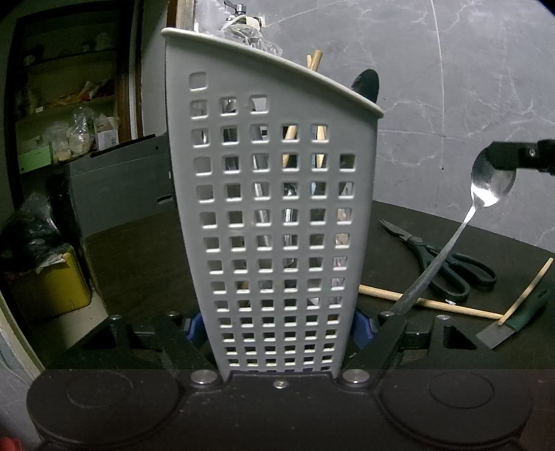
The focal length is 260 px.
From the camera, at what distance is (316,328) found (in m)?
0.090

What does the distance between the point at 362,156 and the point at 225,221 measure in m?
0.042

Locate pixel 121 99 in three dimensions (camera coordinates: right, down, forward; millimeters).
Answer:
(-1062, -935, 1328)

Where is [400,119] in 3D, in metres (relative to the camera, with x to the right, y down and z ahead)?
(0.215, -0.209, 0.390)

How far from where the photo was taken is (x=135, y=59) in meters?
1.239

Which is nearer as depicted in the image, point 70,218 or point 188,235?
point 188,235

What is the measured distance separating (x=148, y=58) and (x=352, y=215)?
1.726m

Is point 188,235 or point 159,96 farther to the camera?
point 159,96

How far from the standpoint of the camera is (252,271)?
0.260 ft

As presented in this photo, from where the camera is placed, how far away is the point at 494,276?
0.200m

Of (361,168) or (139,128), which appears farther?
(139,128)

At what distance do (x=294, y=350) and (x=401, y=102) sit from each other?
17.76 inches

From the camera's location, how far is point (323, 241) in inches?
3.02

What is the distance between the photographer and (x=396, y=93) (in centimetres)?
37.6

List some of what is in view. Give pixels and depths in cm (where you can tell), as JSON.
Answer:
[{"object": "metal spoon", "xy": [493, 186]}, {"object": "dark table", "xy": [139, 257], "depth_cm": 28.5}, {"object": "white perforated utensil basket", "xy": [271, 215], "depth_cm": 7.2}, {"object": "green-handled scraper", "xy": [513, 321]}]

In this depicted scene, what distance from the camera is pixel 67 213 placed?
1.055 meters

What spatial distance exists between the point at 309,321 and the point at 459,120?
0.422 metres

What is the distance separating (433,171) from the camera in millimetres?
380
